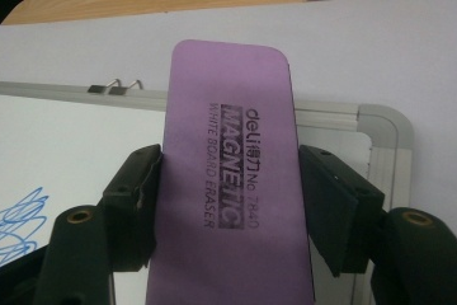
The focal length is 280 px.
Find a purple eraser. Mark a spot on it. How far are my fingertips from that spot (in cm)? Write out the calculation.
Where the fingertips would meet: at (223, 168), depth: about 11.2 cm
Purple eraser: at (230, 258), depth: about 8.2 cm
Ahead = object depth - fingertip depth = 8.2 - 11.2 = -3.0 cm
Right of the fingertips: about 0.0 cm
Down from the fingertips: about 2.5 cm
Total distance = sqrt(ahead^2 + right^2 + down^2) = sqrt((-3.0)^2 + 0.0^2 + 2.5^2) = 3.9 cm
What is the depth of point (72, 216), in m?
0.067
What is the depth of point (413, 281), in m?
0.050
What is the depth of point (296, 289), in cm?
7.9
